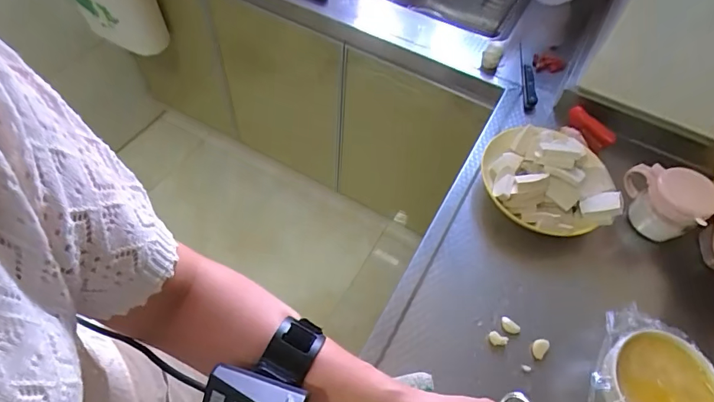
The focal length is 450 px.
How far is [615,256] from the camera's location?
69.9 centimetres

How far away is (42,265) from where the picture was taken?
0.755 feet

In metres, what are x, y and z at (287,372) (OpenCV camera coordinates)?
(-0.050, 0.124, 0.321)

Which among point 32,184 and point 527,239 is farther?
point 527,239

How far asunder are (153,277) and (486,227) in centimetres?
51.5

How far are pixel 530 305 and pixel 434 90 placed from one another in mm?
599

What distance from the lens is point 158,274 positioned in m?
0.311

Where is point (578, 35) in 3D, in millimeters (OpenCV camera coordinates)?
(470, -350, 940)

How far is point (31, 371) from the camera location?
21.6 cm

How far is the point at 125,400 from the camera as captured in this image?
37.2 centimetres

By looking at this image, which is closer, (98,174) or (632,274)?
(98,174)

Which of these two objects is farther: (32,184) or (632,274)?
(632,274)

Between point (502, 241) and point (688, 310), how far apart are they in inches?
11.37

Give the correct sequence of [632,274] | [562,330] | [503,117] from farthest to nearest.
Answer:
[503,117]
[632,274]
[562,330]

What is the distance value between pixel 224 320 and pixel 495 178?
48.6 centimetres

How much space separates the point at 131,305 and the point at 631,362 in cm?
51.4

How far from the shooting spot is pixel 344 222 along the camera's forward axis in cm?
158.0

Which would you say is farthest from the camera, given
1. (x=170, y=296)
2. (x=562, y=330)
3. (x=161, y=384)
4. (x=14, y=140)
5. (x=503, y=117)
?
(x=503, y=117)

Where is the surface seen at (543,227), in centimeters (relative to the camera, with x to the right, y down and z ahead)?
(26.4, 3.8, 62.6)

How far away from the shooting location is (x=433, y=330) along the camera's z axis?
582 millimetres

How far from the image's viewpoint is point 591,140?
722mm

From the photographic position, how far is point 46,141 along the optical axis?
8.97 inches

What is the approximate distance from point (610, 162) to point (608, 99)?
0.130m
